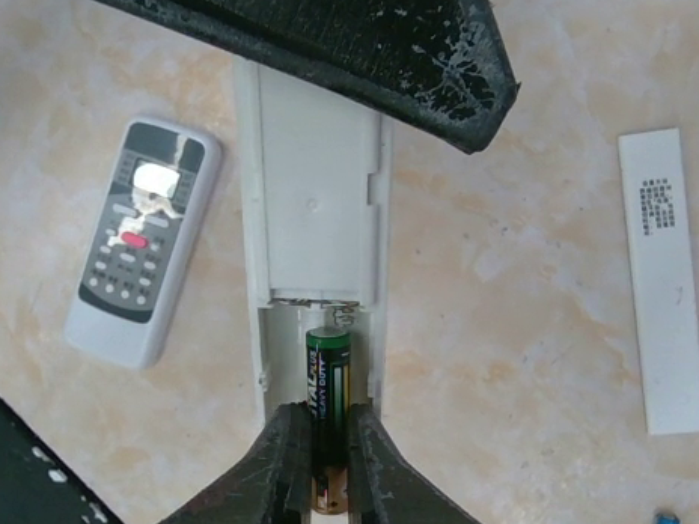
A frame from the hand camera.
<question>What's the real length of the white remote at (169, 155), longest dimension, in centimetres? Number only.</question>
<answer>13.1</answer>
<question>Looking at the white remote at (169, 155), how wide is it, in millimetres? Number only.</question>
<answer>53</answer>
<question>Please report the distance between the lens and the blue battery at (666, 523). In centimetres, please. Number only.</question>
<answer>32.3</answer>
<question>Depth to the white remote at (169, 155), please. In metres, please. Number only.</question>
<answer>0.344</answer>
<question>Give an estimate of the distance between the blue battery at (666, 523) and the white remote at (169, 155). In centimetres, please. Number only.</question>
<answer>31.6</answer>
